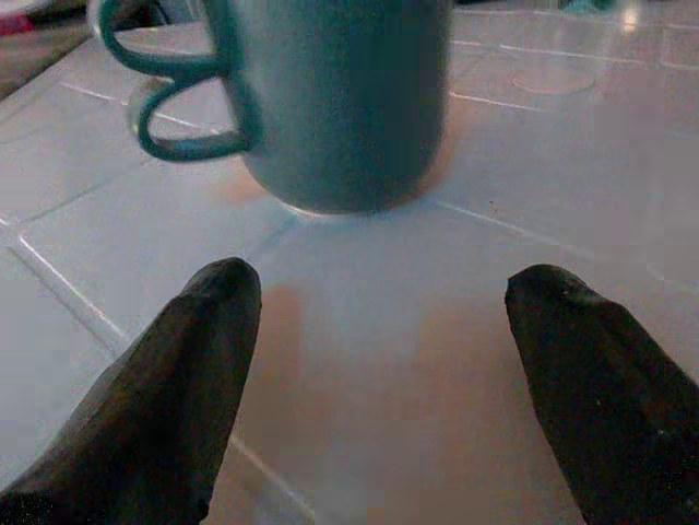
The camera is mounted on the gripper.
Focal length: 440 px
(1) How much farther into the scene does the spot at 599,108 lie than the spot at 3,342? Say it as you would aloud.
Solution: eight centimetres
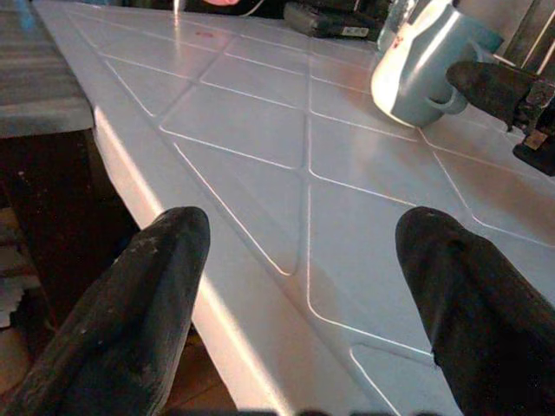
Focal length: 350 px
(2) How much farther into the scene does the spot at 345,46 lie than the spot at 184,21? Say it as you would aloud.
Solution: ten centimetres
